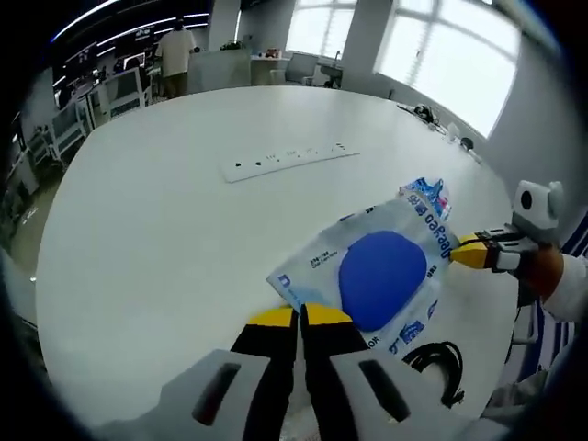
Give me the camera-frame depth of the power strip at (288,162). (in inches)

12.9 in

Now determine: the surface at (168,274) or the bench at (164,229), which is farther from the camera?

The bench at (164,229)

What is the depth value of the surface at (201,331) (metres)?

0.141 m

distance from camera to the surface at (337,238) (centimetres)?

15.1 cm

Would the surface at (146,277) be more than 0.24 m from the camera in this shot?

No

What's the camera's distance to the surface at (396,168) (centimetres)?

40.2 cm

